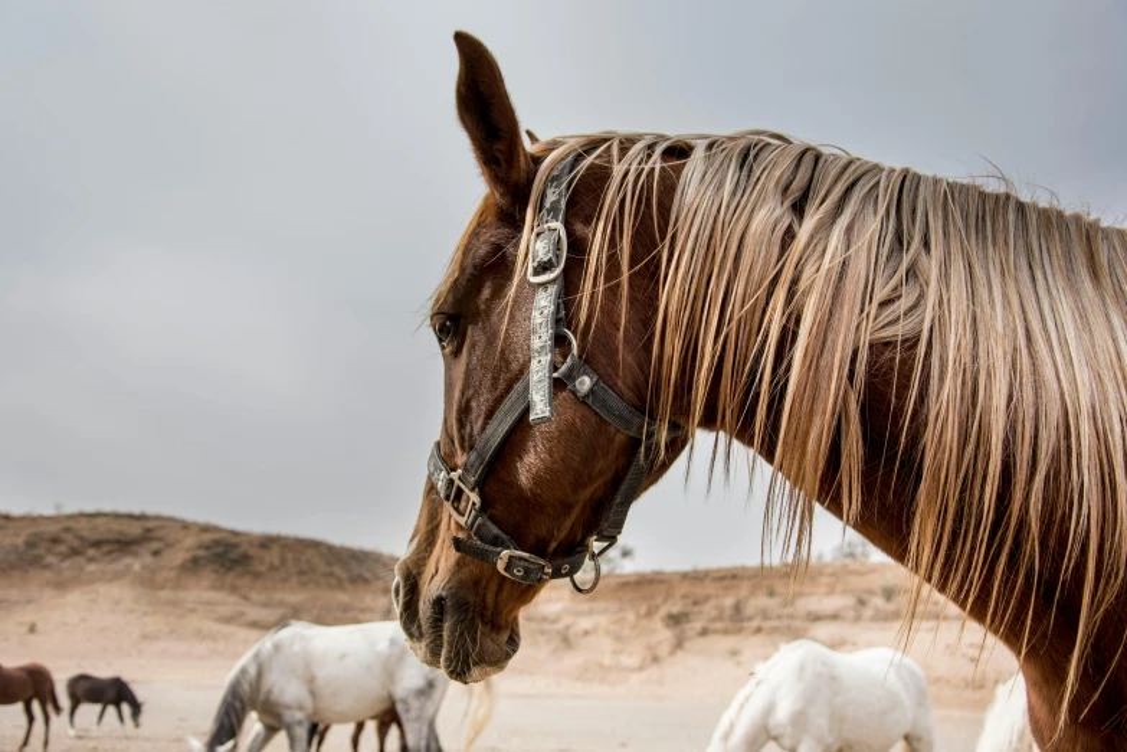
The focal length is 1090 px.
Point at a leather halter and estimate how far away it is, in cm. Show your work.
Location: (543, 412)
Opposite edges: (526, 581), (573, 153)
Size in pixels = √((573 - 526)² + (581 - 153)²) = 431 px
Physical size ≈ 50.7 cm
Depth = focal length · physical size / size in pixels = 1090 · 50.7 / 431 = 128.2 cm
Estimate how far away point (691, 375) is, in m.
1.258
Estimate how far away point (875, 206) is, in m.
1.211
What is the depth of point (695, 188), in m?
1.276
